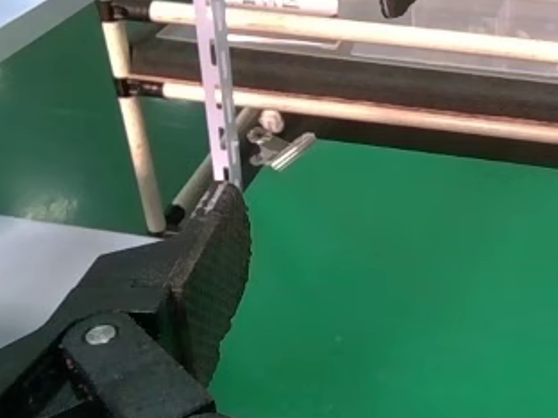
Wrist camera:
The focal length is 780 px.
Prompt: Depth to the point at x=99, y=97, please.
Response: 251 cm

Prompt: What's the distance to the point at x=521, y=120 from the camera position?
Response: 95 cm

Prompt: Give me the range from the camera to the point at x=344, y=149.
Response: 81 cm

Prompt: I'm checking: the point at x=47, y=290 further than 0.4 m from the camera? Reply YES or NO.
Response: YES

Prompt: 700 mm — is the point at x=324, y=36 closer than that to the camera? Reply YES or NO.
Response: NO

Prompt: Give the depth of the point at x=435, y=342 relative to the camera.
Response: 59 cm

